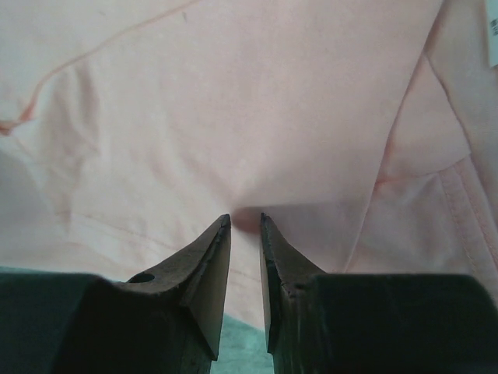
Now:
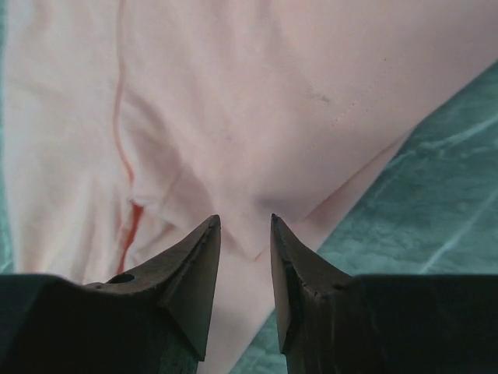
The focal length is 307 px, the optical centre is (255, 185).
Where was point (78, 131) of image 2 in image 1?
out of view
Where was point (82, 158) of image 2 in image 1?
out of view
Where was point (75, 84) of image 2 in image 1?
out of view
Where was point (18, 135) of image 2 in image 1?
out of view
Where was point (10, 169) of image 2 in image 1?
out of view
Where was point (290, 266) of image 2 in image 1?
on the gripper
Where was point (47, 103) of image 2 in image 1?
out of view
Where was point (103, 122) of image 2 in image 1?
out of view
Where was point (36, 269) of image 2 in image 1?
out of view
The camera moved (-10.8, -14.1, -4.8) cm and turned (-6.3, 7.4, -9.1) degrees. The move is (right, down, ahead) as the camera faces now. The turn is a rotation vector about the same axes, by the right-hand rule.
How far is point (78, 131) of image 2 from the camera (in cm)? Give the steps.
Same point in image 1: out of view, so can't triangulate
Depth by eye ≈ 19.8 cm
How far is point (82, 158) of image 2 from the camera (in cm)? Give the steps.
Same point in image 1: out of view, so can't triangulate
Depth by eye ≈ 20.7 cm
